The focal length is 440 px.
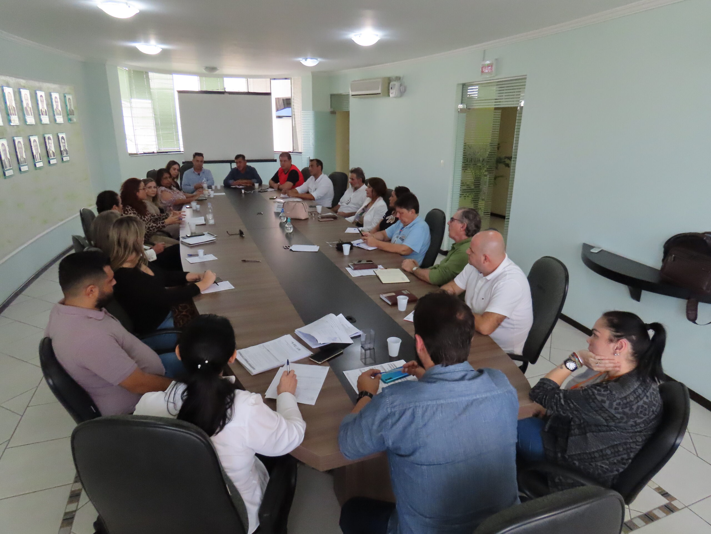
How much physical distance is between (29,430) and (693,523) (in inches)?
143

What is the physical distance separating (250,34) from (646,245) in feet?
14.3

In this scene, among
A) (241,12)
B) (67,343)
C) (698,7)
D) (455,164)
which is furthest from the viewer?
(455,164)

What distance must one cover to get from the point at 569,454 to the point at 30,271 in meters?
5.57

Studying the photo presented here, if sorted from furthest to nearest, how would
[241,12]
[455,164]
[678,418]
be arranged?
[455,164]
[241,12]
[678,418]

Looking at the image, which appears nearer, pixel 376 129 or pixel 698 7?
pixel 698 7

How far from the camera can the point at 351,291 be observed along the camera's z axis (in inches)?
110

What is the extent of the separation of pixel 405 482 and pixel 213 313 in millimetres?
1555

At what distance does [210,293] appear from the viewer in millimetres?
2713

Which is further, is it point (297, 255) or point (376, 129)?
point (376, 129)

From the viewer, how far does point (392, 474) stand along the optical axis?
131cm

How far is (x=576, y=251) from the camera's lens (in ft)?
13.1

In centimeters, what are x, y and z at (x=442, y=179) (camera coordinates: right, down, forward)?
(117, -118, 589)

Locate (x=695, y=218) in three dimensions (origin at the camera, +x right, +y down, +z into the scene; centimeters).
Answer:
(229, -33, 294)

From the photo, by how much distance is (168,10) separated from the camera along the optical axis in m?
3.65

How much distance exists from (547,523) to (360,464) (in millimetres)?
1201

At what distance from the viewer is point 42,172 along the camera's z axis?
17.1ft

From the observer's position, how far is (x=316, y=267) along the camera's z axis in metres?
3.27

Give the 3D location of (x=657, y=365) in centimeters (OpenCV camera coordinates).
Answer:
(108, 35, 157)

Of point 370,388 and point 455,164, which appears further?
point 455,164

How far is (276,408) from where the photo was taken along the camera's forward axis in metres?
1.65

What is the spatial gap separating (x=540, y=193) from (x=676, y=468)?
267 centimetres

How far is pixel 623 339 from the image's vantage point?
1611 mm
